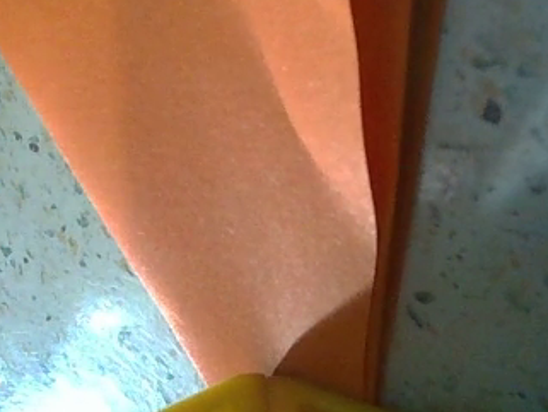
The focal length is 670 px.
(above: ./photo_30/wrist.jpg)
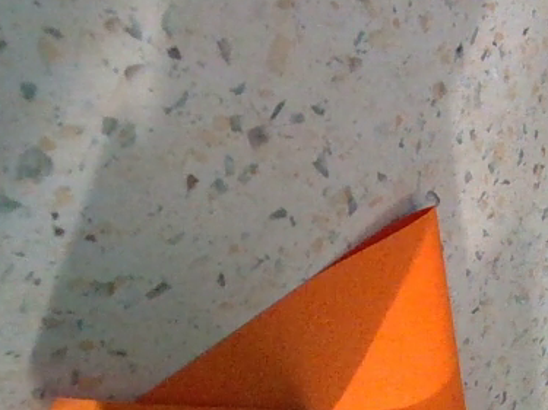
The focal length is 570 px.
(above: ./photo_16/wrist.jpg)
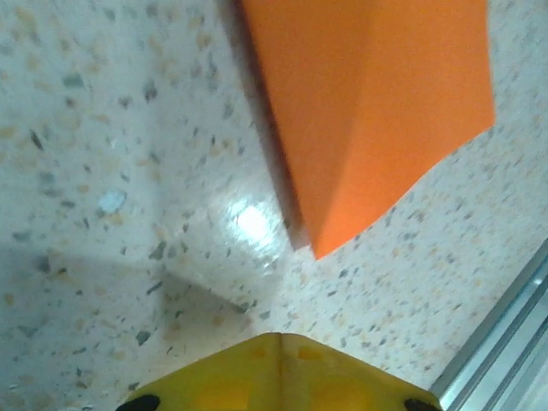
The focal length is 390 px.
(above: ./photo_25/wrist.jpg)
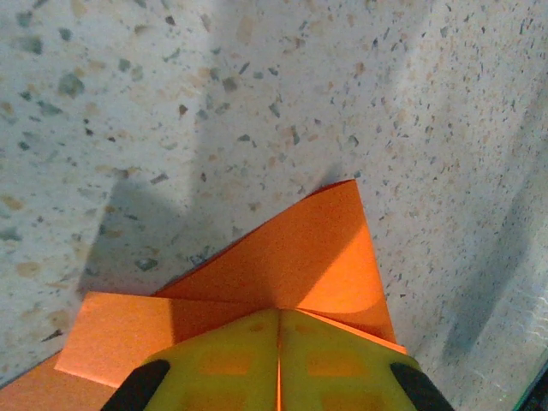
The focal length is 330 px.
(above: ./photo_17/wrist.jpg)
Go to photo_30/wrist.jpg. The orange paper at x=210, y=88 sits 3.1 inches from the camera.
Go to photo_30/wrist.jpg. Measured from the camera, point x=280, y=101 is 2.9 inches away.
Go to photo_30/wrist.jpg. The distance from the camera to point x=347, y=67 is 2.6 inches.
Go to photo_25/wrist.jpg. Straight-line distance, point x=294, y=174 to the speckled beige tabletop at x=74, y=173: 1.8 inches.
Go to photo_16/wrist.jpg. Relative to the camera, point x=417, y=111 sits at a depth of 3.9 inches.
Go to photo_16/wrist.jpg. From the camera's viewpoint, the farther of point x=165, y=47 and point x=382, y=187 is point x=382, y=187.
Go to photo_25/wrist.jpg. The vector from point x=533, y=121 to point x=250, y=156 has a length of 5.5 inches.
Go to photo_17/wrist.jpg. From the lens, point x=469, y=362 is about 8.1 inches away.
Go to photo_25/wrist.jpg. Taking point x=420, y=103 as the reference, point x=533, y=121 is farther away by 2.0 inches.
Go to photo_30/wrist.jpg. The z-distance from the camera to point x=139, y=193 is 3.7 inches.
